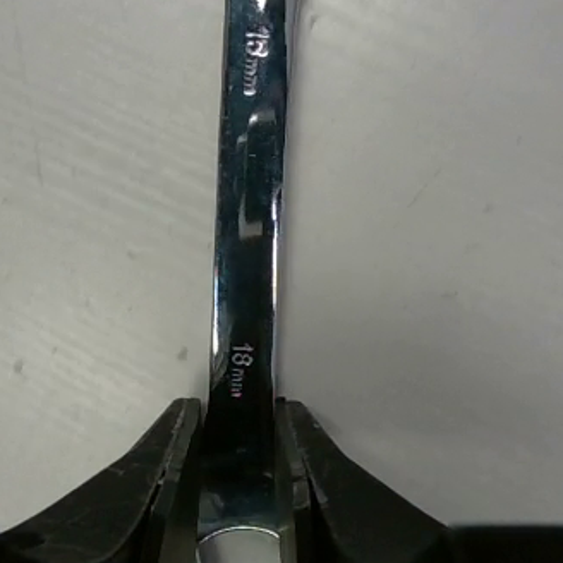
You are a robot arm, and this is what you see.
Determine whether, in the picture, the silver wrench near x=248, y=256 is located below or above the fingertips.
above

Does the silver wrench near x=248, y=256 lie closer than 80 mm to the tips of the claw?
yes

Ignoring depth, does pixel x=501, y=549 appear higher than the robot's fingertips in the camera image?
no

